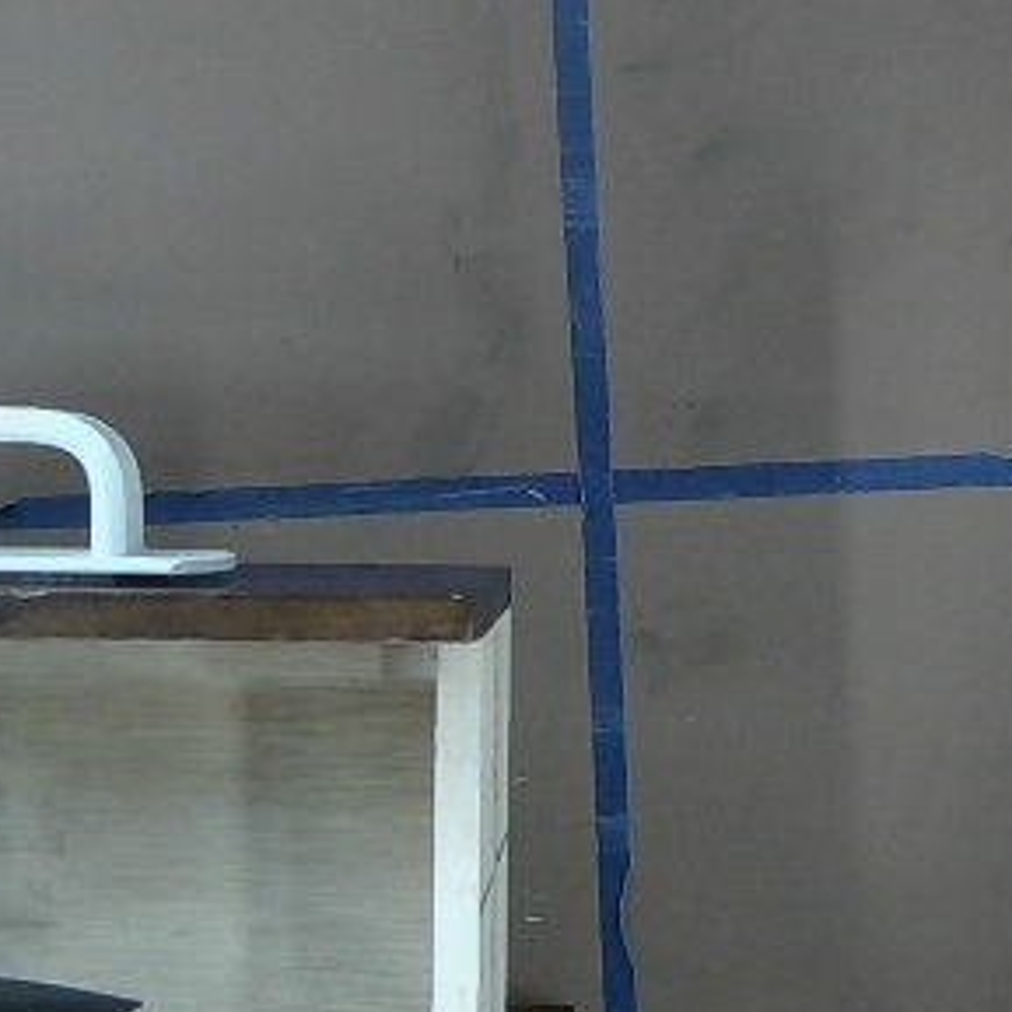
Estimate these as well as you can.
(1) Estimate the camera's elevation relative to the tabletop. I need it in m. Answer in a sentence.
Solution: It's 0.474 m up.
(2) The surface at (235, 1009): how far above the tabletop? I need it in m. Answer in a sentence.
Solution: Its height is 0.126 m.
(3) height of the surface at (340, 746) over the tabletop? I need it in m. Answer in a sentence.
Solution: It's 0.120 m up.
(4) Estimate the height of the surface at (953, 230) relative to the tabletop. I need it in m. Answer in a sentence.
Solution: It's 0.000 m up.
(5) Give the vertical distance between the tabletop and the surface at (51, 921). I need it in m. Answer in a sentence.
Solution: It's 0.123 m up.
